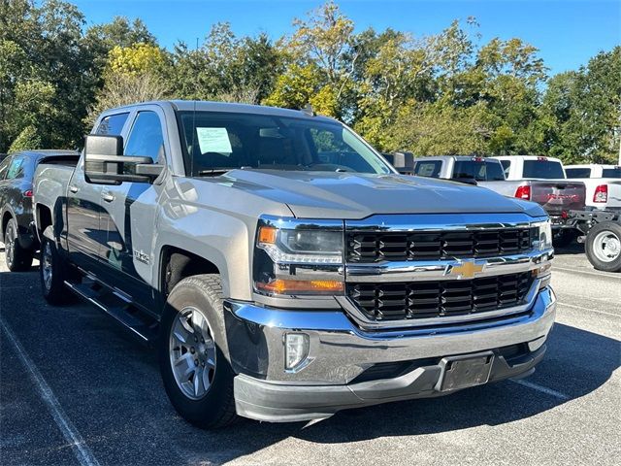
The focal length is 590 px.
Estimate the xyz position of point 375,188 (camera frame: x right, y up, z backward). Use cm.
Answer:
(39, 26, -354)

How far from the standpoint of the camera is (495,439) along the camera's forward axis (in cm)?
359

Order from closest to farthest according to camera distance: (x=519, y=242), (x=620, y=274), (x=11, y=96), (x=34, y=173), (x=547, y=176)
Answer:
(x=519, y=242), (x=34, y=173), (x=620, y=274), (x=547, y=176), (x=11, y=96)

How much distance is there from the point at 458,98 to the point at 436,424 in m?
48.1

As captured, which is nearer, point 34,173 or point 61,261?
point 61,261

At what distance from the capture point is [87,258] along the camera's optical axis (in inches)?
220

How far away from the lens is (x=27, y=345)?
213 inches

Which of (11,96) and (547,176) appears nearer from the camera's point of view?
(547,176)

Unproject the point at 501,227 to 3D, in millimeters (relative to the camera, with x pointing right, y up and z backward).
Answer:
(1082, 30, -3365)

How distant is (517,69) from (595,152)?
36.3 ft

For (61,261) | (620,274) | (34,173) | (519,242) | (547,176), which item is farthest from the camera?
(547,176)

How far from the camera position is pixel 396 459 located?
3297mm

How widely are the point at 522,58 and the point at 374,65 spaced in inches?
510

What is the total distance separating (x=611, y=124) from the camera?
40625 mm

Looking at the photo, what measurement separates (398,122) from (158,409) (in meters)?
36.1

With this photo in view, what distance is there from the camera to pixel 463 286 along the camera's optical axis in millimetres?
3270

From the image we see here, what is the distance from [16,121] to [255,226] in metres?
39.4

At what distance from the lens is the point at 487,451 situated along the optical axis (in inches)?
135

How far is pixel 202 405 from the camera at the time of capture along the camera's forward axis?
3.44 meters

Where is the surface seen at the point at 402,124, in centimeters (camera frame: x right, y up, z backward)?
(572, 675, -3700)

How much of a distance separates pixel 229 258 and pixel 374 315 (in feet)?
2.67

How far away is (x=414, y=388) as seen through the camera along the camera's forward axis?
3059 millimetres
